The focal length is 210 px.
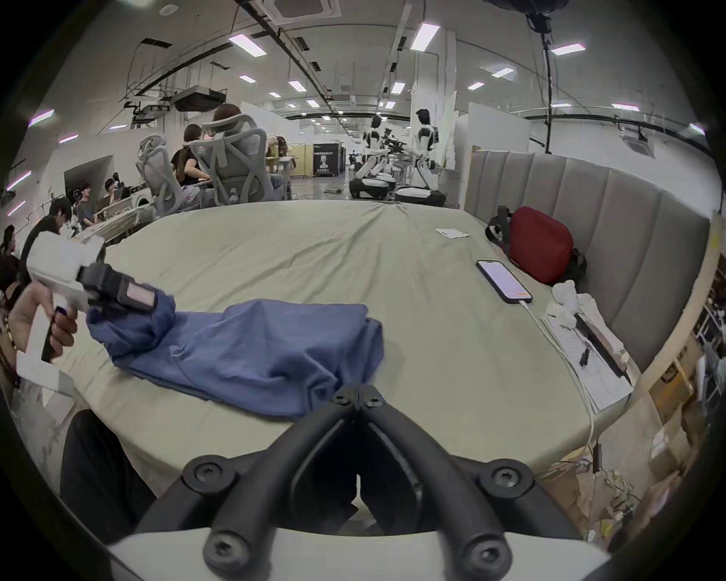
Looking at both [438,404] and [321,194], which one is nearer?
[438,404]

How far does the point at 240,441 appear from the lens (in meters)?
0.145

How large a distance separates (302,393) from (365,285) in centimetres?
23.9

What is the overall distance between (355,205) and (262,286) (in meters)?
0.708

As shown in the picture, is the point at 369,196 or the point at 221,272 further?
the point at 369,196

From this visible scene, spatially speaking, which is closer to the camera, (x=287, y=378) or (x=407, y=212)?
(x=287, y=378)

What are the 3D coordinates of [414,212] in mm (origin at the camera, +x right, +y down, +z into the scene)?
(225, -338, 881)

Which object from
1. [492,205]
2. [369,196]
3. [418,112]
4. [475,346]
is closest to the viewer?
[475,346]

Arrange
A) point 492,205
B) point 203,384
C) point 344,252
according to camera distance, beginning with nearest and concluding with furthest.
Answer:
point 203,384, point 344,252, point 492,205

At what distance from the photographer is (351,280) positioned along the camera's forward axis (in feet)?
1.286

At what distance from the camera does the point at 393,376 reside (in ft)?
0.751

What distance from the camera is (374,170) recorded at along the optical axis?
360.5 centimetres

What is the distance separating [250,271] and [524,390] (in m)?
0.505

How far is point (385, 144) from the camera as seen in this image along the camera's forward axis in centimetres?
289.4

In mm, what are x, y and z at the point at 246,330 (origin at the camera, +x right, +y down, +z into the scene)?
(-127, 43, 210)

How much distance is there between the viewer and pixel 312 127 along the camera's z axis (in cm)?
559.1

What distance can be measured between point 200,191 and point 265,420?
2.073 meters

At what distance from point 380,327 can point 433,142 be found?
306.9cm

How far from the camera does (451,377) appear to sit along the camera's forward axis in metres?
0.227

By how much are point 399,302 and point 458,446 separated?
0.231 m

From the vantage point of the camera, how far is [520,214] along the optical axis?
1.604 ft

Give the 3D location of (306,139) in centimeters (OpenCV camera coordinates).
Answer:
(-186.1, -491.0, 575.0)

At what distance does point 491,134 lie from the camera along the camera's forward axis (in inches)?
82.12
